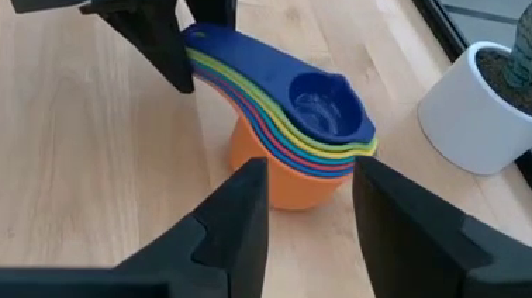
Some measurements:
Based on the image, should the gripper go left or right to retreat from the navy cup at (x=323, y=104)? Left
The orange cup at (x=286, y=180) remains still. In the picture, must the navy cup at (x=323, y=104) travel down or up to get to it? Down
